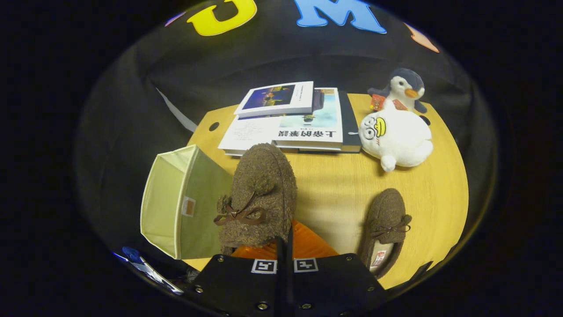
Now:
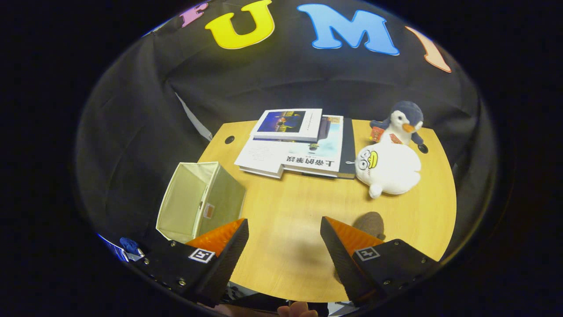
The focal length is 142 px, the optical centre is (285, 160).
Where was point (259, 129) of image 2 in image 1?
[244, 107]
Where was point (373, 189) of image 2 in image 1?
[386, 161]
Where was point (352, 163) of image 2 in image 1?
[356, 133]
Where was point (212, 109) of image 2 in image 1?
[194, 99]
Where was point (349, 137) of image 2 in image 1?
[347, 108]
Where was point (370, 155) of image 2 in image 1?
[376, 122]
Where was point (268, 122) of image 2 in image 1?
[254, 98]
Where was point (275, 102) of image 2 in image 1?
[261, 82]
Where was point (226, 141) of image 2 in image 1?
[210, 129]
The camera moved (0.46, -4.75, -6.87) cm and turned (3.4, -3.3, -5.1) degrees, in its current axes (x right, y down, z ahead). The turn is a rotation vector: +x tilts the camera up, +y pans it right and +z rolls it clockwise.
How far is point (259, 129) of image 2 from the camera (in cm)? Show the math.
Same point in image 1: (244, 107)
Lens distortion: too large to triangulate
Depth by eye ≈ 48.2 cm
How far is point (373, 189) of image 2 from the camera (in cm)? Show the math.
Same point in image 1: (386, 161)
Lens distortion: too large to triangulate
Depth by eye ≈ 29.9 cm
